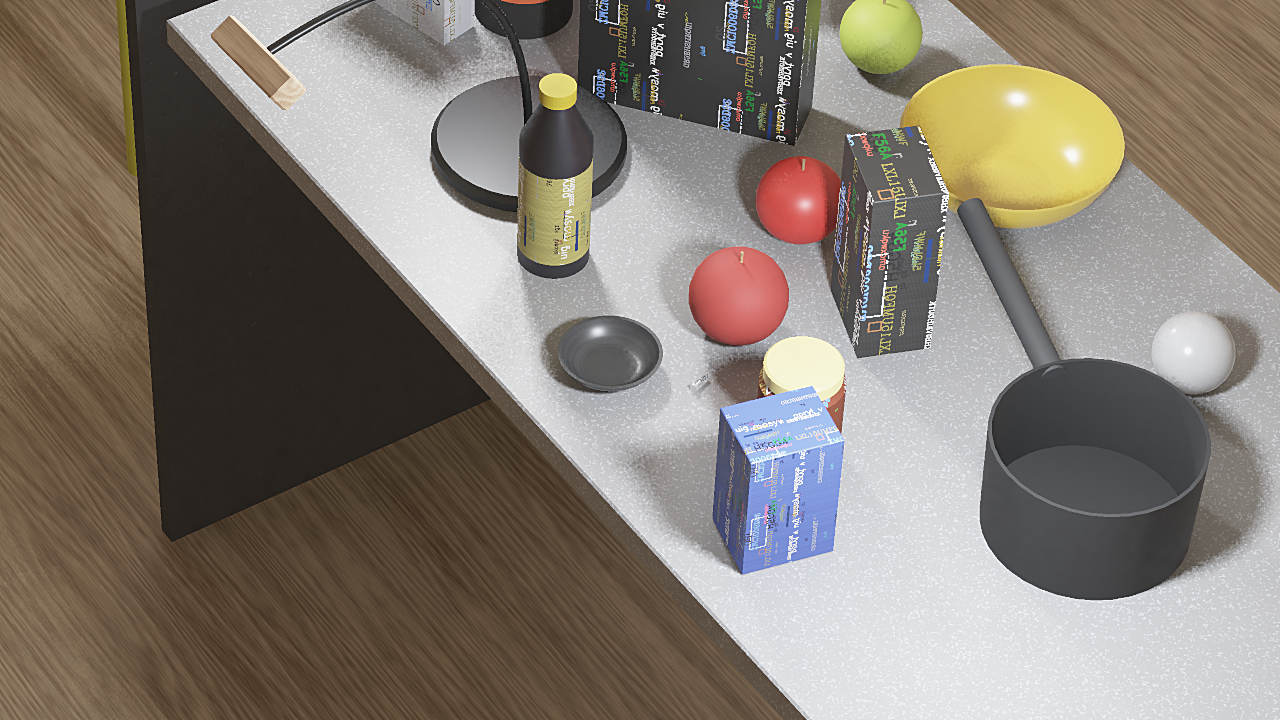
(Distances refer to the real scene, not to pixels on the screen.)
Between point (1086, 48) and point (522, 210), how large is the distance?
4.983 feet

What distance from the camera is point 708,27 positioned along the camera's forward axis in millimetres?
3319

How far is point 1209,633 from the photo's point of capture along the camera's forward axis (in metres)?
2.995

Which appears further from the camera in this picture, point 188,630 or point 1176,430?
point 188,630

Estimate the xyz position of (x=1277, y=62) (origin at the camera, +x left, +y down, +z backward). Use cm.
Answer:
(-73.8, -34.4, -458.0)

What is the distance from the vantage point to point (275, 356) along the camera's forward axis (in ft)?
12.775

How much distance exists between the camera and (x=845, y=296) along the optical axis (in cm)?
320.4

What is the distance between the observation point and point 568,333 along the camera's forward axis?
10.421 feet

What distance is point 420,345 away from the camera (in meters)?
4.015

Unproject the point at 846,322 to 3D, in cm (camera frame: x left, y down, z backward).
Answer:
(-16.8, -3.0, -321.2)

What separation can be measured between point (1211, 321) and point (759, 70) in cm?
45.3

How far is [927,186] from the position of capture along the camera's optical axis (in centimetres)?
309.2

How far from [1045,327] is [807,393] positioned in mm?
319

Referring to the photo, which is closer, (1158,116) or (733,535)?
(733,535)

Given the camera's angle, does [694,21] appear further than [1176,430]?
Yes

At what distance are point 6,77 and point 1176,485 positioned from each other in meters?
1.842

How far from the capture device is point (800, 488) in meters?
2.975
